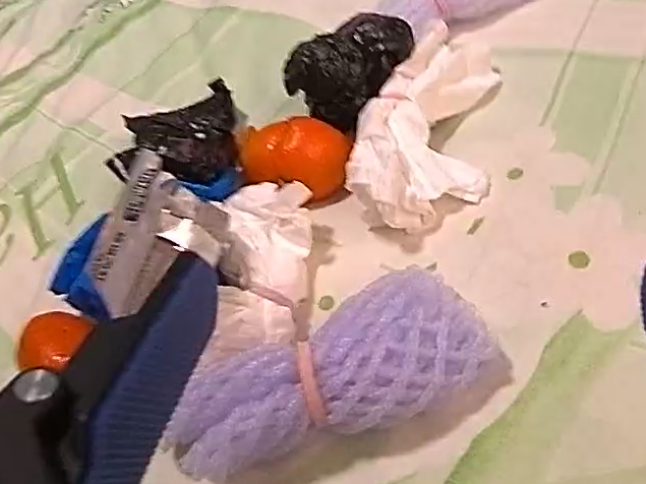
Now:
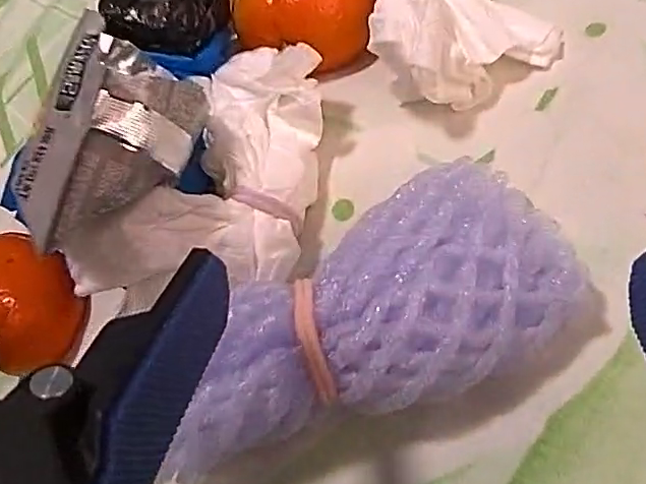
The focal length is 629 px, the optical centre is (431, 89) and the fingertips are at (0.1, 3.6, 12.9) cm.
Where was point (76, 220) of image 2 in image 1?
[141, 298]
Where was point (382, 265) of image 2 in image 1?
[356, 333]
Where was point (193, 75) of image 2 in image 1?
[211, 200]
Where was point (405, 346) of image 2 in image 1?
[371, 383]
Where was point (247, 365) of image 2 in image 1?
[265, 395]
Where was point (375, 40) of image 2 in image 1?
[351, 181]
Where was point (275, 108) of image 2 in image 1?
[276, 228]
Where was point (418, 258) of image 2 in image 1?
[380, 328]
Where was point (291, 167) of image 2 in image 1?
[289, 270]
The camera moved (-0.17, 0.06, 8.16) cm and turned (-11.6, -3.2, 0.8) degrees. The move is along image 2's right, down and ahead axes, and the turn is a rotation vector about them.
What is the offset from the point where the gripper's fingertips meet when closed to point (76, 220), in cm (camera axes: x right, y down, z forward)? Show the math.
Same point in image 1: (141, 298)
Lens distortion: significant, but it mostly cancels in the depth
With the camera's turn undone = (141, 298) rotated by (11.6, 3.2, -0.8) degrees = (196, 164)
Disparity in x = 196 - 76 = 120 px
Pixels from centre = 196 - 431 = -235 px
Depth = (focal length × move right - pixels from centre × move ahead) / disparity = (629 × (-0.17) - (-235) × 8.16) / 120 = (-106.93 - (-1917.6)) / 120 = 1810.67 / 120 = 15.1 cm
Right of the camera ≈ -9.8 cm
Down from the camera ≈ 3.6 cm
Offset = (right, down, depth) - fingertips = (-9.8, 3.6, 15.1) - (0.1, 3.6, 12.9) = (-9.9, 0.0, 2.2) cm
Would the fingertips close on that exact spot? no
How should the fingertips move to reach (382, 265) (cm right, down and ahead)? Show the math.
Same point in image 1: (356, 333)
Lens distortion: too large to triangulate
Depth by eye ≈ 14.7 cm
Right of the camera = (x - centre x) × depth / focal length = (382 - 431) × 14.7 / 629 = -1.1 cm
Down from the camera = (y - centre y) × depth / focal length = (265 - 89) × 14.7 / 629 = 4.1 cm
Offset = (right, down, depth) - fingertips = (-1.1, 4.1, 14.7) - (0.1, 3.6, 12.9) = (-1.2, 0.5, 1.8) cm
Would the fingertips close on that exact spot? no
